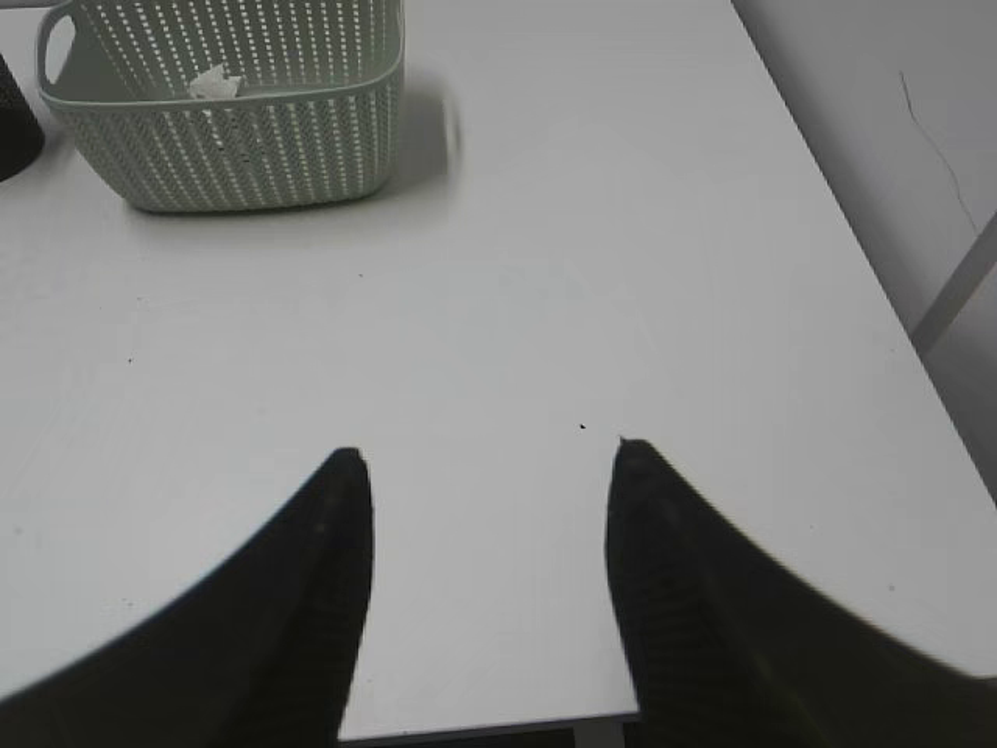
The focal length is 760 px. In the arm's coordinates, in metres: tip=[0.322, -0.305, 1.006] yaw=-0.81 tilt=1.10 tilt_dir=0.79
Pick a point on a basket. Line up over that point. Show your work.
Basket: pixel (234, 141)
Spot straight below the gripper: below the picture
Error right in the picture: about -0.146 m
Error up in the picture: about 0.305 m
Picture right, in the arm's axes = (cos(yaw), sin(yaw)) = (cos(-0.81), sin(-0.81)) = (0.689, -0.724)
Picture up, in the arm's axes = (-sin(yaw), cos(yaw)) = (0.724, 0.689)
Move = error right * picture right + error up * picture up = -0.146 * (0.689, -0.724) + 0.305 * (0.724, 0.689) = (0.120, 0.316) m
New position = tip + move = (0.322, -0.305) + (0.120, 0.316) = (0.442, 0.011) m
Distance to move = sqrt(0.120^2 + 0.316^2) = 0.338 m
Already lined up (within 0.02 m)? 0.338 >= 0.02, so no
